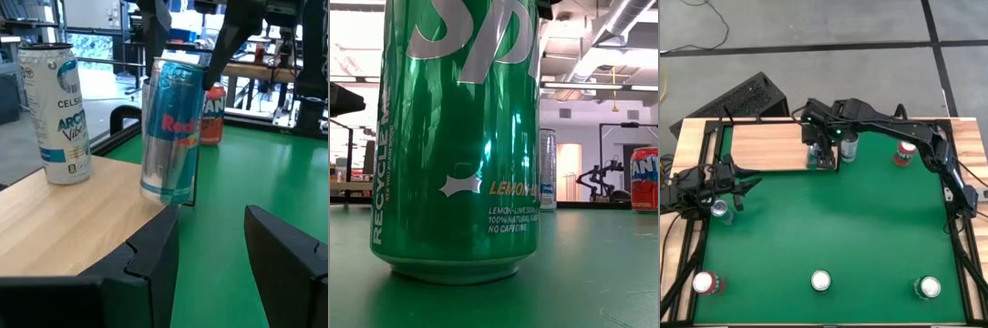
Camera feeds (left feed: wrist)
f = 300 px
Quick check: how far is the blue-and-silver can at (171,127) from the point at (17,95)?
Around 4.02 m.

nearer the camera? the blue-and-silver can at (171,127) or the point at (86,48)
I'd say the blue-and-silver can at (171,127).

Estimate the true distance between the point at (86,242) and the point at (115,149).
Roughly 0.35 m in a straight line.

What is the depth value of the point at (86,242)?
Around 0.28 m.

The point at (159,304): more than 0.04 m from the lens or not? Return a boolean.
true

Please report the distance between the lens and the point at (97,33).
That's 4.46 m.

